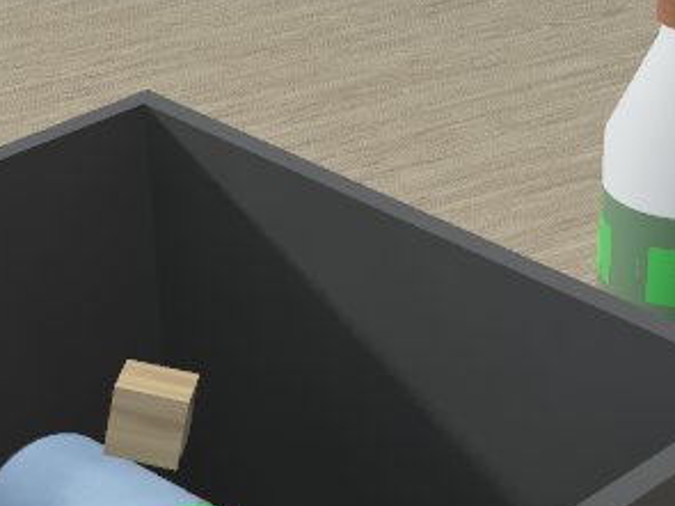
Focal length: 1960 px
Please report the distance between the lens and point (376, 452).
about 61.7 centimetres
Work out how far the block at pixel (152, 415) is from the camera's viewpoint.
about 54.7 centimetres
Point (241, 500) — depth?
about 68.6 centimetres
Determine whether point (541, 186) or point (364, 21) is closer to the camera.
point (541, 186)
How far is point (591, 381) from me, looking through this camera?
about 53.4 centimetres
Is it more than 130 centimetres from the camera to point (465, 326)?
no
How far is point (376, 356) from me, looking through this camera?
about 60.0 centimetres
